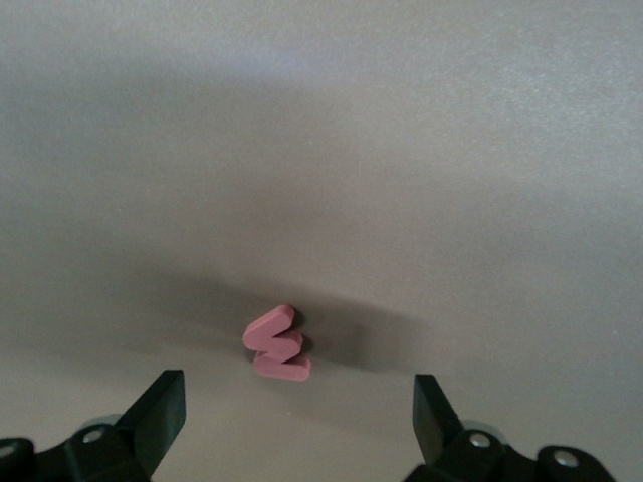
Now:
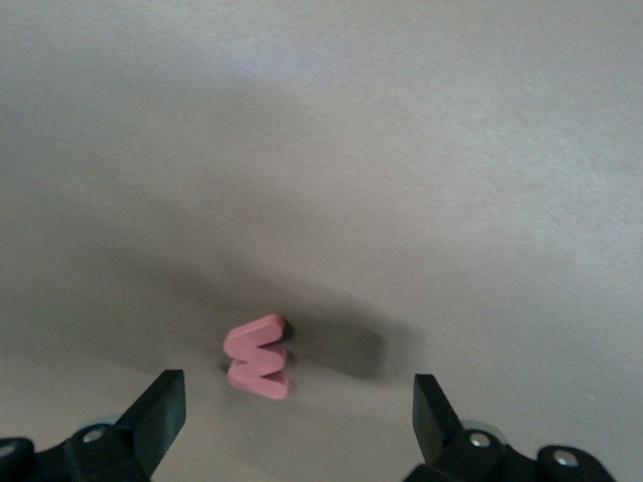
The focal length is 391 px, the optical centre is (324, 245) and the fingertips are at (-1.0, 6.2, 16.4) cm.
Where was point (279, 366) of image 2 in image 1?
[296, 351]
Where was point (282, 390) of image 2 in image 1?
[305, 372]
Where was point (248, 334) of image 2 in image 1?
[263, 326]
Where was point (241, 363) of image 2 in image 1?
[262, 352]
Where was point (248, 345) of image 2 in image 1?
[264, 337]
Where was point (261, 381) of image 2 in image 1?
[283, 366]
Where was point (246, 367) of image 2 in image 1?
[266, 355]
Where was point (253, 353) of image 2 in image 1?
[270, 343]
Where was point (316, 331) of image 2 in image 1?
[328, 318]
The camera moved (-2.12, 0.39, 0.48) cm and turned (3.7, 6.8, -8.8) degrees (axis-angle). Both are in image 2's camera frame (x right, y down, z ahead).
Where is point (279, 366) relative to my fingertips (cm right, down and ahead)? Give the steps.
Match in image 1: (296, 351)
Lens distortion: small
Without the rotation = (296, 351) rotated by (-3.7, -6.8, 8.8) degrees = (229, 371)
Disparity in x = 229 - 279 = -50 px
Pixels from centre = 229 - 324 = -95 px
Depth = (focal length * move right - pixels from centre * move ahead) / disparity = (391 * (-2.12) - (-95) * 0.48) / (-50) = (-828.92 - (-45.6)) / (-50) = -783.32 / (-50) = 15.7 cm
Right of the camera = (x - centre x) * depth / focal length = (279 - 324) * 15.7 / 391 = -1.8 cm
Down from the camera = (y - centre y) * depth / focal length = (366 - 245) * 15.7 / 391 = 4.9 cm
From the fingertips = (right, down, depth) - fingertips = (-1.8, 4.9, 15.7) - (-1.0, 6.2, 16.4) = (-0.8, -1.3, -0.7) cm
Is that point where the fingertips would close? maybe
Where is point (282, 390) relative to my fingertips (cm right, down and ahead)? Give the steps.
Match in image 1: (305, 372)
Lens distortion: small
Without the rotation = (305, 372) rotated by (-3.7, -6.8, 8.8) degrees = (235, 395)
Disparity in x = 235 - 282 = -47 px
Pixels from centre = 235 - 324 = -89 px
Depth = (focal length * move right - pixels from centre * move ahead) / disparity = (391 * (-2.12) - (-89) * 0.48) / (-47) = (-828.92 - (-42.72)) / (-47) = -786.2 / (-47) = 16.7 cm
Right of the camera = (x - centre x) * depth / focal length = (282 - 324) * 16.7 / 391 = -1.8 cm
Down from the camera = (y - centre y) * depth / focal length = (390 - 245) * 16.7 / 391 = 6.2 cm
From the fingertips = (right, down, depth) - fingertips = (-1.8, 6.2, 16.7) - (-1.0, 6.2, 16.4) = (-0.8, 0.0, 0.3) cm
Is that point where the fingertips would close? yes
